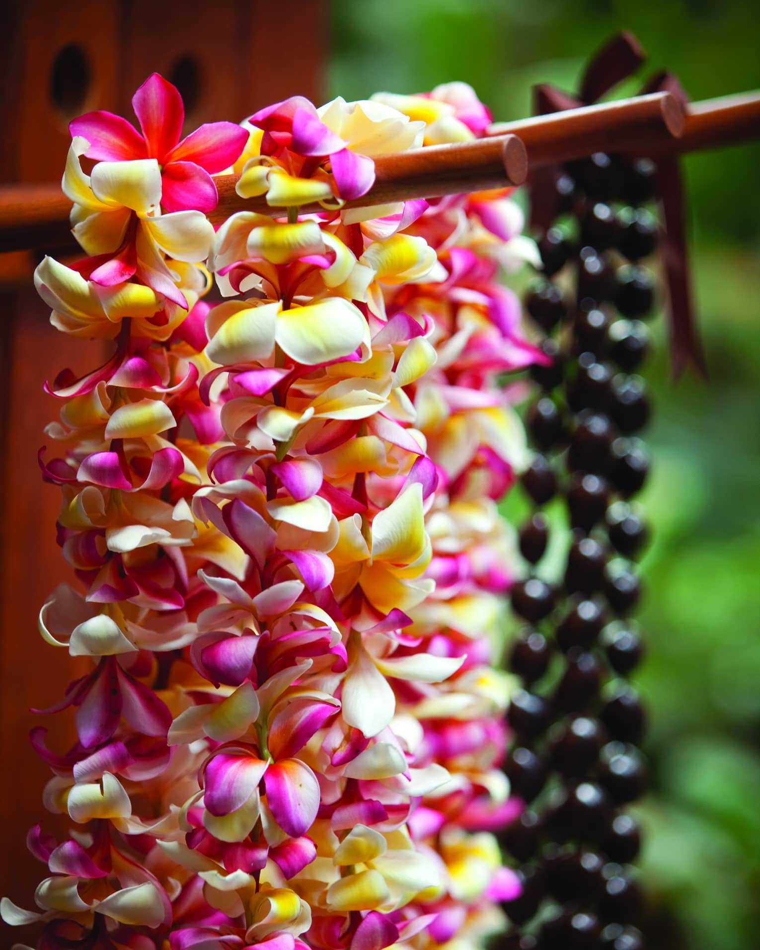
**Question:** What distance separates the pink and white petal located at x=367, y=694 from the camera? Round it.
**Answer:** 50 cm

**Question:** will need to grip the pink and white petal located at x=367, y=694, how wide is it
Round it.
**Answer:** 2 cm

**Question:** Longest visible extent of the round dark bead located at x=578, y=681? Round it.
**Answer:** 3 cm

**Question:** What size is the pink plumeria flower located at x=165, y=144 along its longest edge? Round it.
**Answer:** 6 cm

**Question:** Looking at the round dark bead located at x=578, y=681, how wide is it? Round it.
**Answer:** 2 cm

